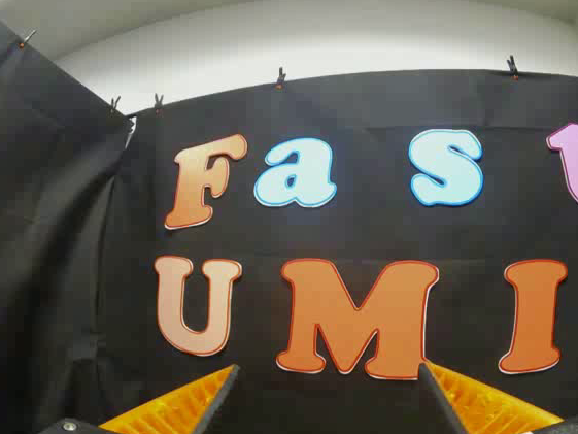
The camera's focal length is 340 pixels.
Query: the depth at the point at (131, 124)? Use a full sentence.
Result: The distance between the lens and the point at (131, 124) is 54.3 inches.
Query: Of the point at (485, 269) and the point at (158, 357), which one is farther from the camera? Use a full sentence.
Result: Measured from the camera, the farther of the point at (158, 357) and the point at (485, 269) is the point at (158, 357).
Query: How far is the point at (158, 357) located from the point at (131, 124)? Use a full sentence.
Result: The Euclidean distance from the point at (158, 357) to the point at (131, 124) measures 44.1 inches.
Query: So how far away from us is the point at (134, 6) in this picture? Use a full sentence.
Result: Along the camera's viewing axis, the point at (134, 6) is 79.6 inches out.
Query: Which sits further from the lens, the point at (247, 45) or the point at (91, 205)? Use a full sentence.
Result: Given the point at (91, 205) and the point at (247, 45), the farther one from the lens is the point at (247, 45).
